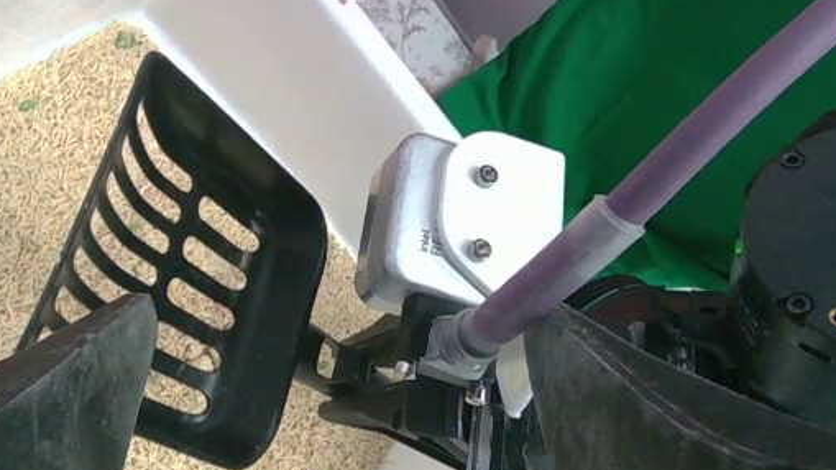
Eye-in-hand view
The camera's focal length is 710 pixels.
How far forward, along the gripper's axis, is the black slotted scoop at x=197, y=230 from the tips of the jaws?
A: 0.07 m B: 0.02 m C: 0.04 m
Answer: A
Align with the black slotted scoop at x=197, y=230: left or right?
A: left B: right
Answer: A
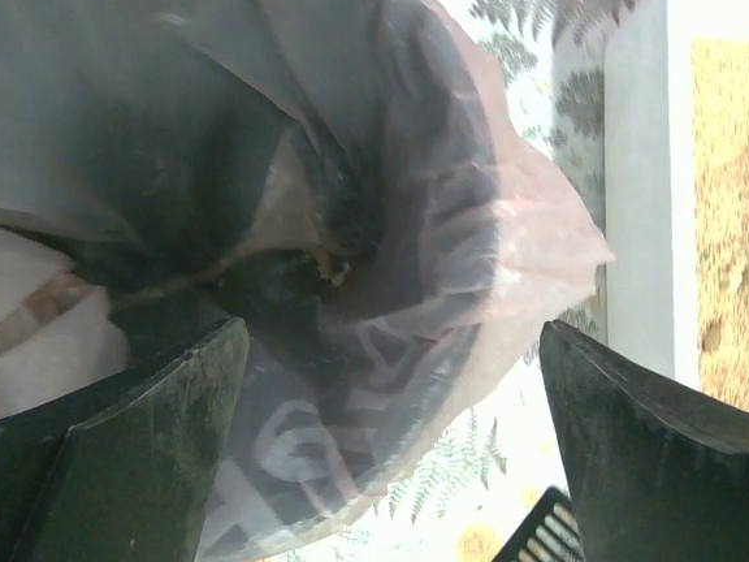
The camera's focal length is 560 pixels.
How far forward, along the gripper's axis, is the black slotted scoop at x=538, y=539 from the tips of the jaws (m)? Roughly is fine.
Answer: 0.03 m.
Align with the black slotted scoop at x=538, y=539: left or right?
A: left B: right
Answer: B
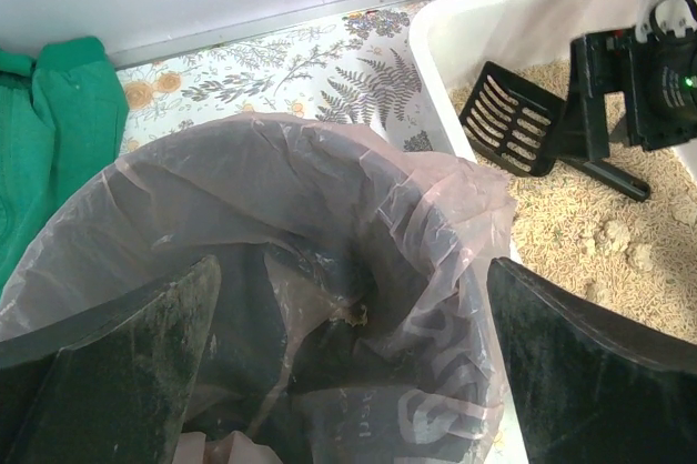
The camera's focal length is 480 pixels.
How far forward, along the gripper's axis, is the black slotted scoop at x=509, y=114 from the tips of the jaws?
A: 0.34 m B: 0.50 m
Answer: A
Align with the black slotted scoop at x=509, y=114: left or right?
A: right B: left
Answer: A
